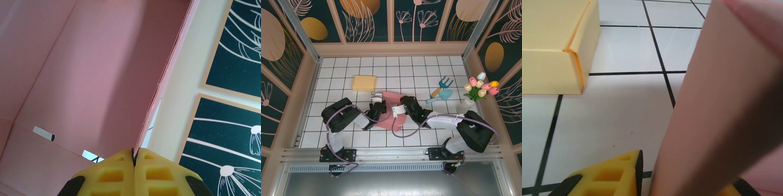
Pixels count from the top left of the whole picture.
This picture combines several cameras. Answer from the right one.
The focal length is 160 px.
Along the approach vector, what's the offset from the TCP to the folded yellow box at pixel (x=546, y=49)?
4.7 centimeters.
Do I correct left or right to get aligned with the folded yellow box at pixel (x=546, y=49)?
Left.
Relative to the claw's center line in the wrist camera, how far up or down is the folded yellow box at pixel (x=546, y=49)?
Just 5.4 centimeters up.
